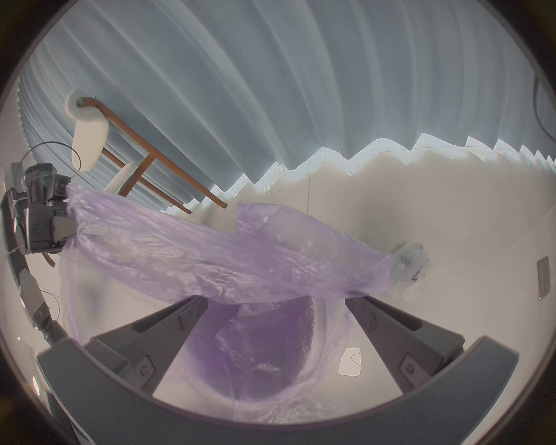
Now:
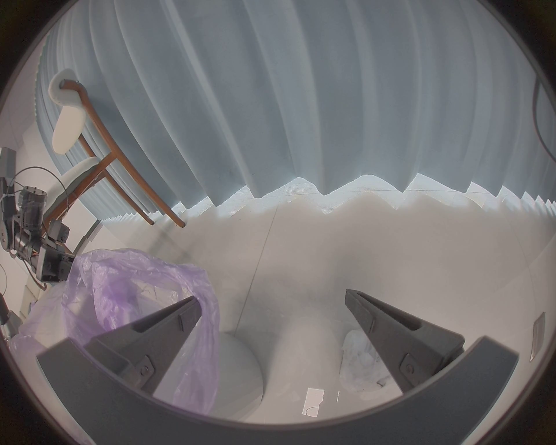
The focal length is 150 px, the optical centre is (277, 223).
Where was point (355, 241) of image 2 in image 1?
[378, 192]
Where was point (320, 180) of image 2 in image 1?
[343, 148]
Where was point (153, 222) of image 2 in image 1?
[190, 211]
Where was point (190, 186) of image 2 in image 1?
[225, 171]
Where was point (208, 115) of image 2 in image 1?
[237, 105]
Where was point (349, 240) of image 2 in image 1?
[373, 192]
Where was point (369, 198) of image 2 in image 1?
[384, 158]
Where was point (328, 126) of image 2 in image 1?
[347, 105]
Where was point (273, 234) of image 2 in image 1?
[312, 196]
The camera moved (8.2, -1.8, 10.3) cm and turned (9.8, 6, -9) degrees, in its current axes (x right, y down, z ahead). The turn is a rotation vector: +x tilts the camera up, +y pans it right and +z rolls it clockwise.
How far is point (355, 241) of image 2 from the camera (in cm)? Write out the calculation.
In image 1: (378, 192)
Lens distortion: too large to triangulate
Depth ≈ 31.3 cm
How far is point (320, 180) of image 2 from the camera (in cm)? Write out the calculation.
In image 1: (343, 148)
Lens distortion: too large to triangulate
Depth ≈ 38.3 cm
